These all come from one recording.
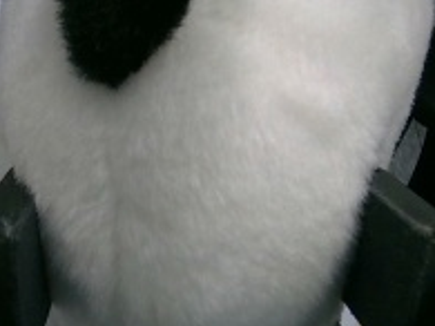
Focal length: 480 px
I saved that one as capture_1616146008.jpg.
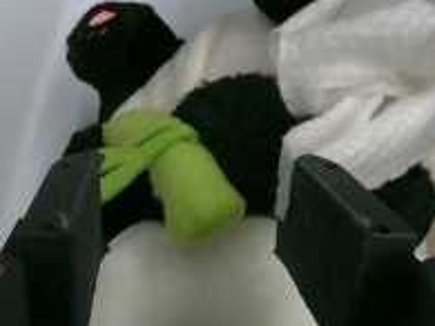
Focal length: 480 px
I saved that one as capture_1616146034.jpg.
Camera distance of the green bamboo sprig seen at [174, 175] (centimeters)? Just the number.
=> 14.1
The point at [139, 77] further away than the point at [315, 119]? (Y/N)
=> Y.
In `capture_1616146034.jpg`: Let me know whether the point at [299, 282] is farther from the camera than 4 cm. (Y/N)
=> Y.
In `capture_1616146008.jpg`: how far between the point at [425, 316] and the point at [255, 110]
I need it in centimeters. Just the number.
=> 4.0
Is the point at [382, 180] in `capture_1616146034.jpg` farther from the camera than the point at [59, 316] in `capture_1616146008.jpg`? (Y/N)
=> Y.
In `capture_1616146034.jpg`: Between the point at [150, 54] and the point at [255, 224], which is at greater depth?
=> point at [150, 54]
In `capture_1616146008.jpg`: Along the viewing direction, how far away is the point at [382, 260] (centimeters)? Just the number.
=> 8.4
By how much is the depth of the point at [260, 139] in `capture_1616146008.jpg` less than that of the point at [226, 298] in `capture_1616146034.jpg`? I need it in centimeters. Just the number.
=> 5.9
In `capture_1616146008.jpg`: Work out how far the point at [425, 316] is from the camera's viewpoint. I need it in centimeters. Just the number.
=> 7.7
